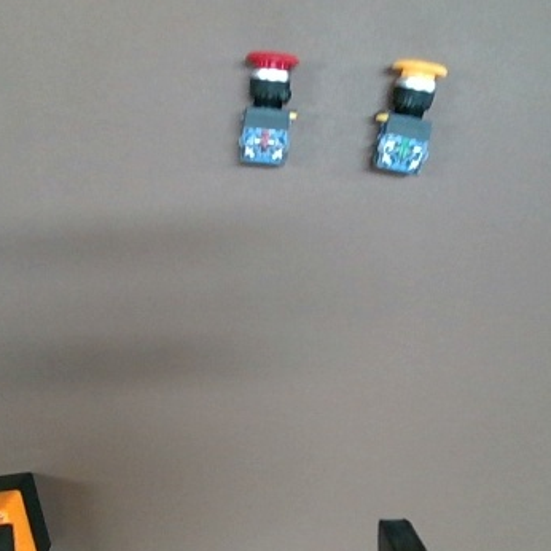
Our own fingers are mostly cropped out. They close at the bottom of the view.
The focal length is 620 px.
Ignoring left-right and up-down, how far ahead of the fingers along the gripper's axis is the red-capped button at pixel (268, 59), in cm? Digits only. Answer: 29.0
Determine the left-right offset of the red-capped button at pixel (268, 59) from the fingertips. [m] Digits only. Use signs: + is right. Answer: +0.035
